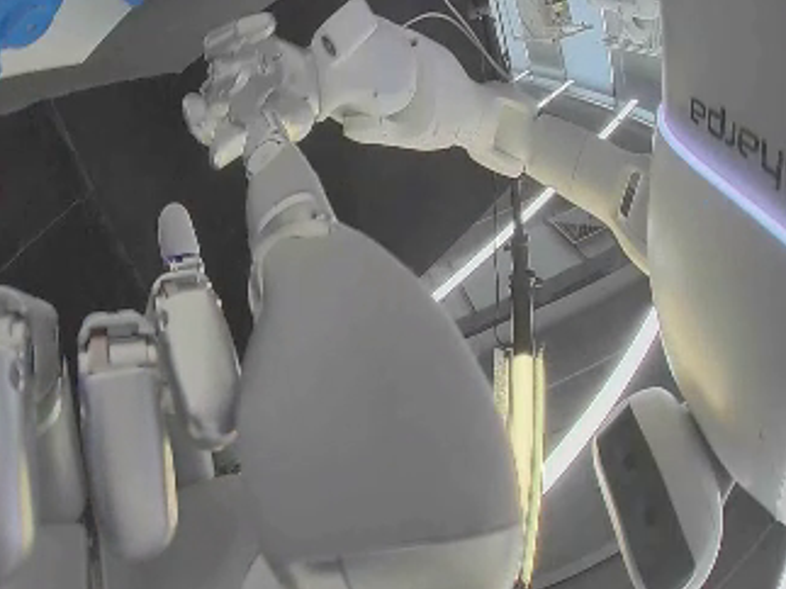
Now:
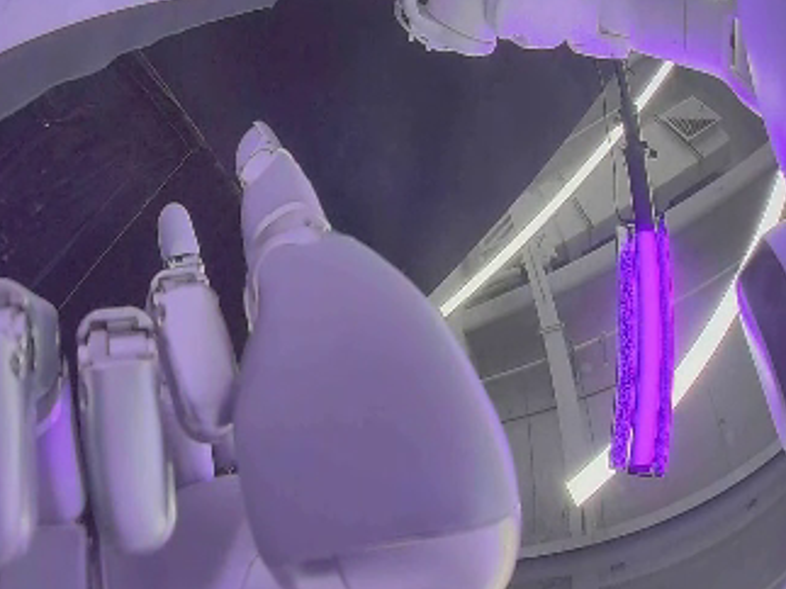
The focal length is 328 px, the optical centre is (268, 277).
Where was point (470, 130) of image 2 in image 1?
[364, 225]
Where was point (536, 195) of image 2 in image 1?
[425, 282]
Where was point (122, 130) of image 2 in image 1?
[4, 168]
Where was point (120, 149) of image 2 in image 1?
out of view
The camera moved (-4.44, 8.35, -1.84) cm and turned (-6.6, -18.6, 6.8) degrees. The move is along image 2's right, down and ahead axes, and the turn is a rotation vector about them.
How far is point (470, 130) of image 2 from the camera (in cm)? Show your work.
Same point in image 1: (364, 225)
Lens distortion: too large to triangulate
Estimated depth ≈ 104.1 cm
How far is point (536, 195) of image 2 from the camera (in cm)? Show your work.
Same point in image 1: (425, 282)
Lens distortion: too large to triangulate
Estimated depth ≈ 232.5 cm
